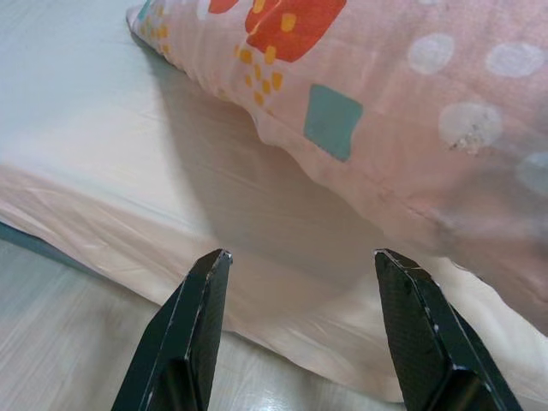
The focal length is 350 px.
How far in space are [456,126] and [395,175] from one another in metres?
0.031

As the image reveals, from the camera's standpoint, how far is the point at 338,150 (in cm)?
16.1

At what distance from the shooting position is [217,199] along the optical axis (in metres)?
0.385

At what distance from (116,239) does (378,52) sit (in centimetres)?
36.4

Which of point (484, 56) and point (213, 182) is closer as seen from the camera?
point (484, 56)

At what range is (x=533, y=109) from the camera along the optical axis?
9.5 cm

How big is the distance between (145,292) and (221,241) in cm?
15.8

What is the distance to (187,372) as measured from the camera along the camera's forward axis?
0.070m

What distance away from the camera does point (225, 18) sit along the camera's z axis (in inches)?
9.20

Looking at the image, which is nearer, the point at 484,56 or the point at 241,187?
the point at 484,56

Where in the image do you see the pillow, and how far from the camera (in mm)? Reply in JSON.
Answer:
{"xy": [411, 103], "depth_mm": 120}

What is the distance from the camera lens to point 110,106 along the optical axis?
43.6 centimetres

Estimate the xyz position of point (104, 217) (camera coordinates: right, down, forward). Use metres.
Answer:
(-0.192, 0.015, 0.388)

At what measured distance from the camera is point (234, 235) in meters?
0.369

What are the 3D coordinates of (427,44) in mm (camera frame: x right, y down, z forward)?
(50, -53, 115)

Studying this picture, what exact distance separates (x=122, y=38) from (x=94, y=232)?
0.952 ft

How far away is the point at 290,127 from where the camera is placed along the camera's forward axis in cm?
19.1

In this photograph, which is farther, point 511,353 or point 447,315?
point 511,353
